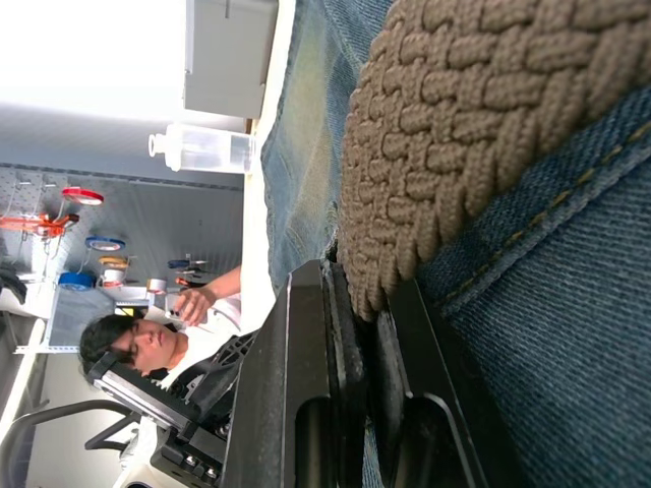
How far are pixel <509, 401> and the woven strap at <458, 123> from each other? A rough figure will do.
54mm
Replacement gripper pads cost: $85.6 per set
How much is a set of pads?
$85.6 per set
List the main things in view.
Jeans, woven belt, black gripper, plastic bottle, person, pegboard, tape rolls
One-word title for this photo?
Grasping
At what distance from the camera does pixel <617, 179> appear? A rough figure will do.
62mm
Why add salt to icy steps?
To melt the ice
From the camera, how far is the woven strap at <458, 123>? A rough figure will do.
56mm
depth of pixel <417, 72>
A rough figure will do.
61mm
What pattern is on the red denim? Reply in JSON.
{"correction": "The denim is blue, not red", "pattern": "none, just plain faded denim with stitching"}
